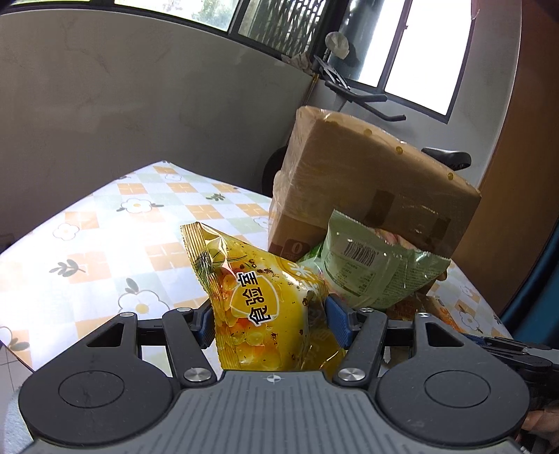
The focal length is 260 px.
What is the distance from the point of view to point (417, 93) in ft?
4.435

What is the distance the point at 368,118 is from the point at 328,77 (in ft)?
1.418

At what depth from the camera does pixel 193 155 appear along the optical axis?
128.6 cm

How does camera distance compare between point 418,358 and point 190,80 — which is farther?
point 190,80

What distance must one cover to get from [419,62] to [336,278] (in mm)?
1800

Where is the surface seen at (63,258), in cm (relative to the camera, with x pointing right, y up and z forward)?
(-26.3, -3.1, 23.9)

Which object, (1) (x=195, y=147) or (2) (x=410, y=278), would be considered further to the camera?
(1) (x=195, y=147)

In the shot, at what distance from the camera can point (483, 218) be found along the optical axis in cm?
65.5

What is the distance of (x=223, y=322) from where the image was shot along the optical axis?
11.2 cm

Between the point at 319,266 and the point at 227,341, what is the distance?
21.7 centimetres

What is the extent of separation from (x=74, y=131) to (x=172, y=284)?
0.961 metres

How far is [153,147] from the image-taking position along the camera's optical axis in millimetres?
1085

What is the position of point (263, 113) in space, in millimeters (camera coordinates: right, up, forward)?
(-89, 741, 1489)

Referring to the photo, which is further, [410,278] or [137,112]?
[137,112]

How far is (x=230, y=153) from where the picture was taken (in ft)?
4.825

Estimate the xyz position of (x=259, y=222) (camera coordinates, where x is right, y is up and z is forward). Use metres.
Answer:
(-0.036, 0.022, 0.502)

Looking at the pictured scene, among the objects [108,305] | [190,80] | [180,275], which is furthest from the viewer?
[190,80]

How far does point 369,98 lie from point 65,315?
116.9cm

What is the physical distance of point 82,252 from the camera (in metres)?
0.263

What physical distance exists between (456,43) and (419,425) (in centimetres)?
199.7

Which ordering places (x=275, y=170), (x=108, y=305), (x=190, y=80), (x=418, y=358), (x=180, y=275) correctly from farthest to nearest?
(x=275, y=170) → (x=190, y=80) → (x=180, y=275) → (x=108, y=305) → (x=418, y=358)

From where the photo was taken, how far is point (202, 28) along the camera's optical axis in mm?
1013

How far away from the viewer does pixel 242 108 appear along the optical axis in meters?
1.349
